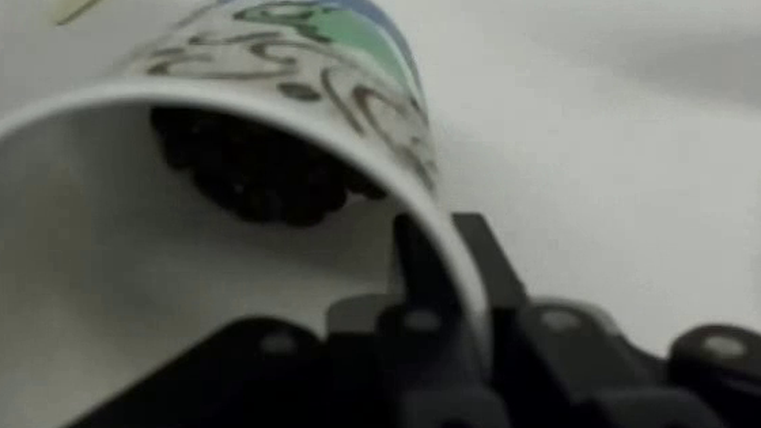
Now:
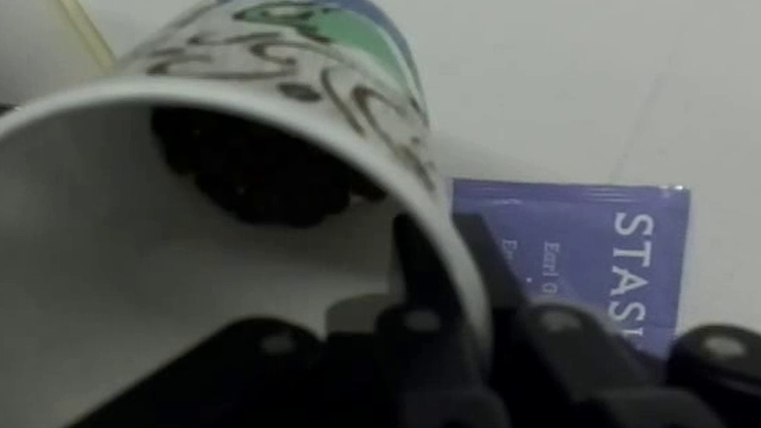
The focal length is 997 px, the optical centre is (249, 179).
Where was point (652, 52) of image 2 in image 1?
out of view
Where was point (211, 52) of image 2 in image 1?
moved
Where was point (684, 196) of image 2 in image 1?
hidden
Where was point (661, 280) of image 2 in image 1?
hidden
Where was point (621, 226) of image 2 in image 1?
out of view
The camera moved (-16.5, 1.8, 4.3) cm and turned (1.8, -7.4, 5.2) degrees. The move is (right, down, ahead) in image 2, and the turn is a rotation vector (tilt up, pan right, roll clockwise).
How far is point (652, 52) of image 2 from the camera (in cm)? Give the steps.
Match in image 1: out of view, so can't triangulate
Depth ~ 28.8 cm
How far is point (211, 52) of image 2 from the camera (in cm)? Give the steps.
Match in image 1: it moved, so can't triangulate
Depth ~ 15.4 cm
